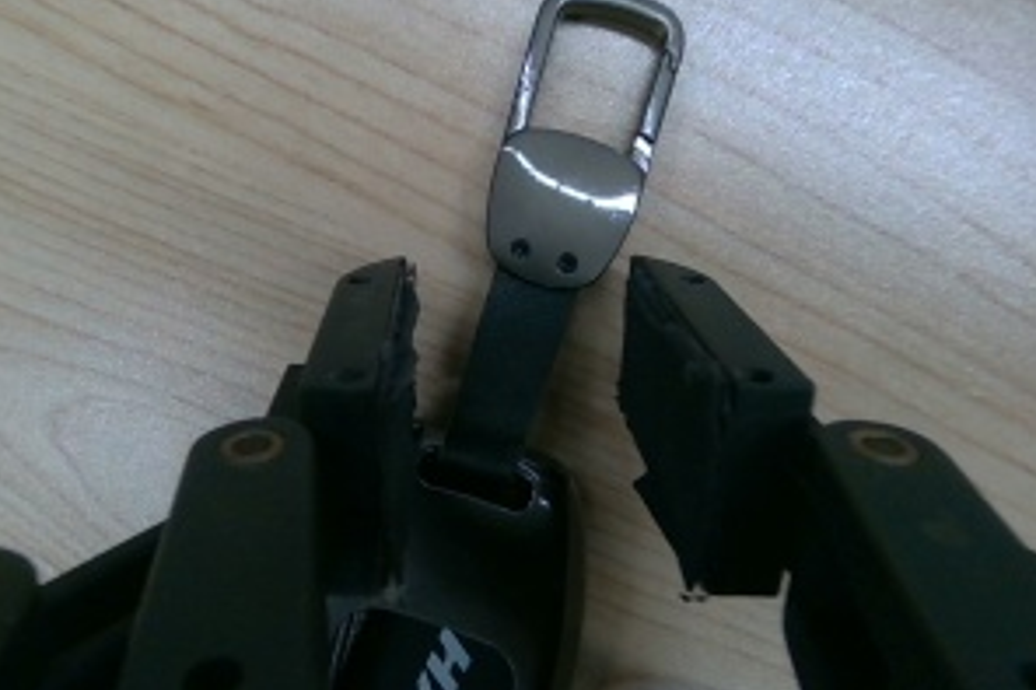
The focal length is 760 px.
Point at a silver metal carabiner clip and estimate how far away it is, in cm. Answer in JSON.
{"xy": [565, 180], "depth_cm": 10.5}
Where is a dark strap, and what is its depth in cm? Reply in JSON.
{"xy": [530, 309], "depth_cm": 9.5}
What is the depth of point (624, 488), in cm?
11.9
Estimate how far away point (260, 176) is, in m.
0.123
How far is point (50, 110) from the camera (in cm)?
12.7
